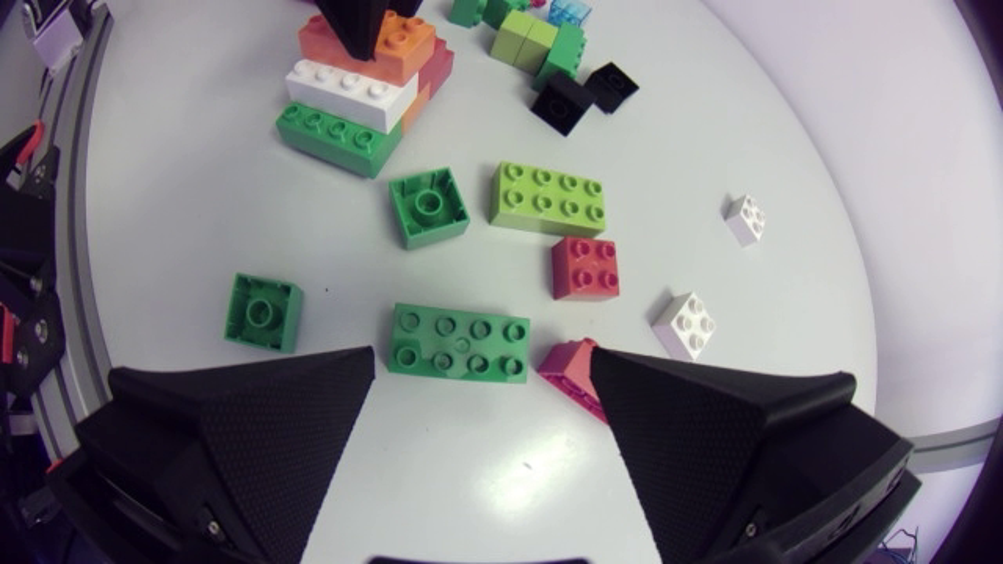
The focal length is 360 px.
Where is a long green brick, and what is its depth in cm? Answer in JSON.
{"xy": [544, 201], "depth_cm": 18.6}
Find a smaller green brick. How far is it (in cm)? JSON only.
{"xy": [267, 300], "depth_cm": 13.8}
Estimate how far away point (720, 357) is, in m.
0.214
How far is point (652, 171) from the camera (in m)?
0.242
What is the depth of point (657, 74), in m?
0.287
